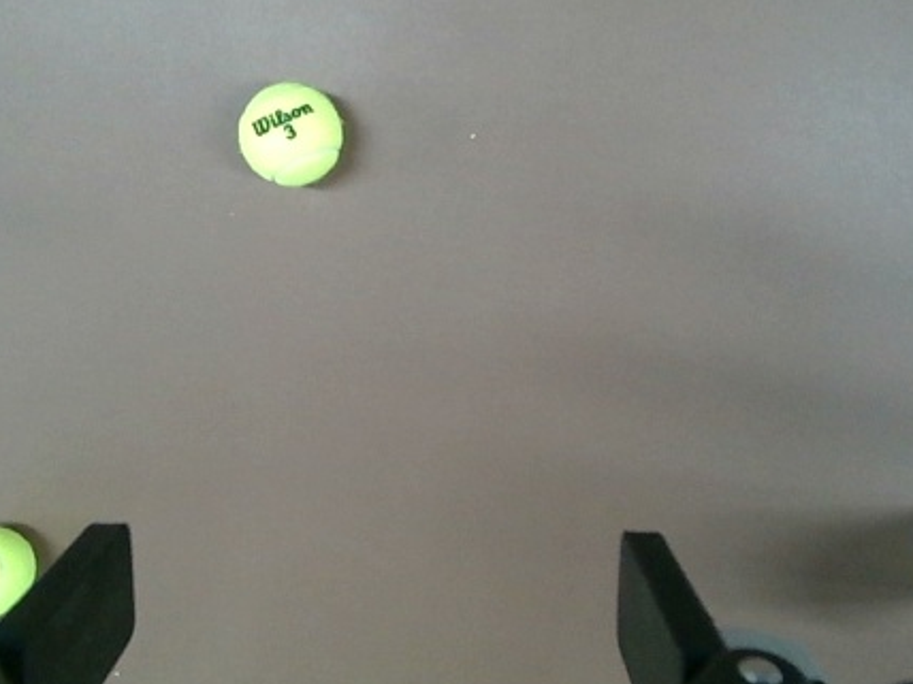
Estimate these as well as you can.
Operator: In gripper-forward terms, how far away is the ball at (291, 122) from the tips? I need it in inches.
Robot: 14.9
Operator: Before grasping the ball at (291, 122), should you move the gripper right?
Robot: no
Operator: Which vertical adjustment, up or down in the camera picture, aims the jaws straight at the ball at (291, 122)?
Robot: up
